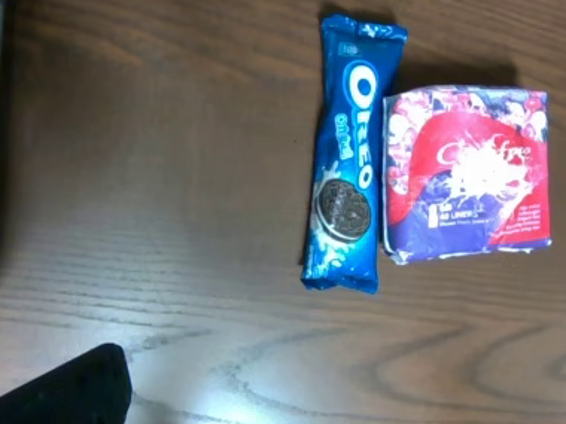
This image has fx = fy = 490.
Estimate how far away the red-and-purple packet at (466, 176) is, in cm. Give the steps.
Actual size ≈ 11.9 cm
Edge pixels: (464, 87), (468, 254)
Size in the image = √((468 − 464)² + (254 − 87)²) = 167 px
Distance from the camera = focal length × actual size / size in the image = 490 × 11.9 / 167 = 34.9 cm
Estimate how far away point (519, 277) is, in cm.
43.6
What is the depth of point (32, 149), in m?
0.301
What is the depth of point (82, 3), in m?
0.302
